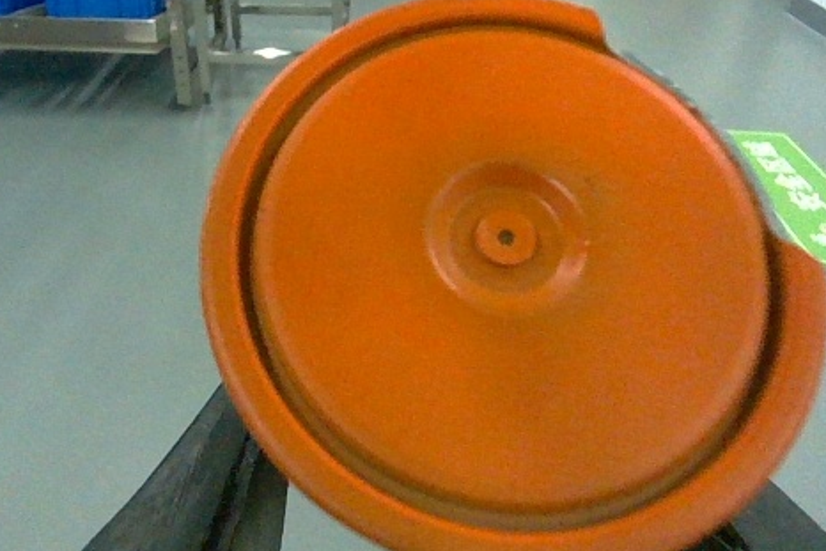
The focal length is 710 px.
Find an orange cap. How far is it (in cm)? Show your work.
Position in the image: (433, 305)
Edge pixels: (278, 80), (721, 524)
Size in pixels = √((721 - 278)² + (524 - 80)²) = 627 px
Physical size ≈ 5.7 cm
Depth = focal length × physical size / size in pixels = 710 × 5.7 / 627 = 6.5 cm
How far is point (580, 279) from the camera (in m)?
0.067
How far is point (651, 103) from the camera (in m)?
0.065
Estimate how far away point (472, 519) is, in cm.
6.5
